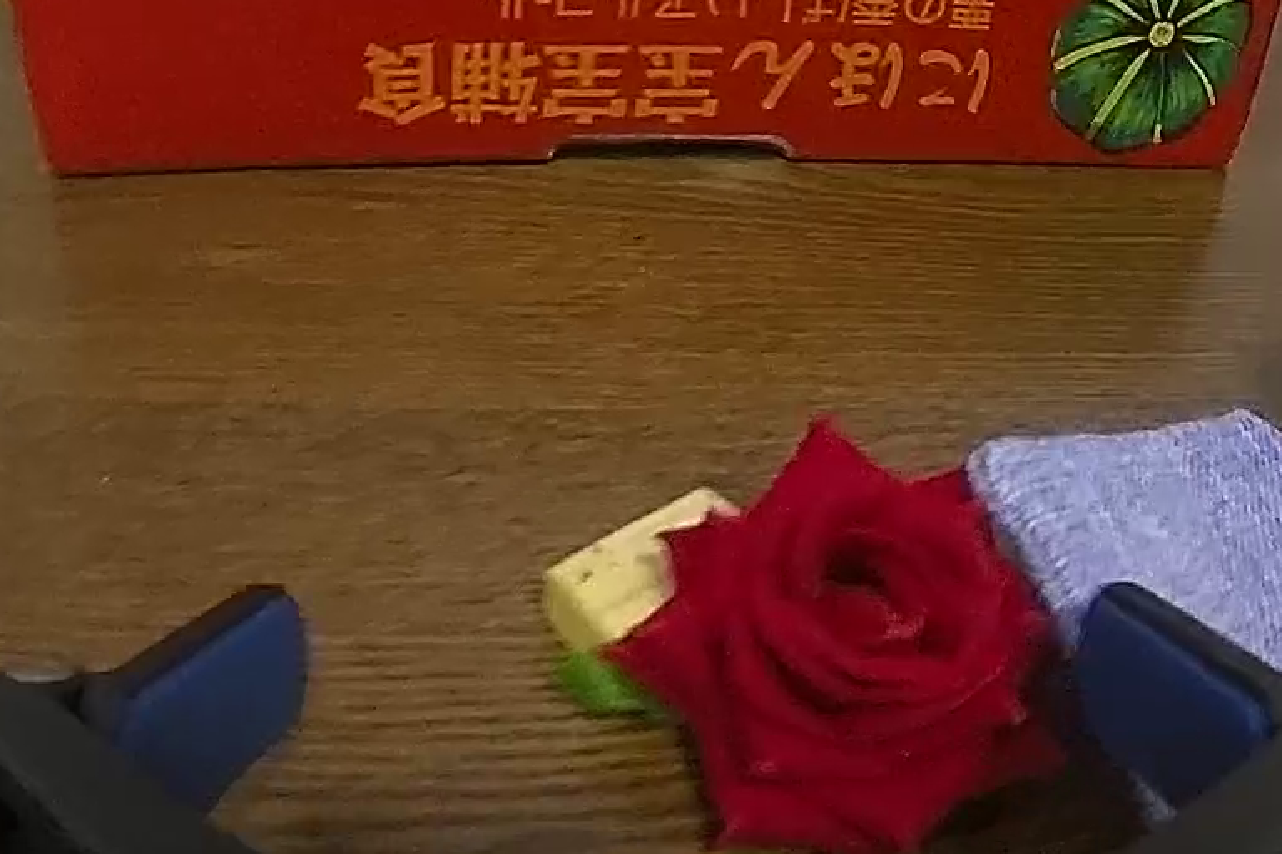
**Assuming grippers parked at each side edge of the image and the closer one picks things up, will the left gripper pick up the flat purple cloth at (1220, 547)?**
No

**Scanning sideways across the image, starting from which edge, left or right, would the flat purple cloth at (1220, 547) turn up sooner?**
Right

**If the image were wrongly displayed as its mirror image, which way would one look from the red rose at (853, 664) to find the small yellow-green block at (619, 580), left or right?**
Right

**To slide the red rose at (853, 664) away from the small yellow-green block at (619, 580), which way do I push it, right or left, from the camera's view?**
Right

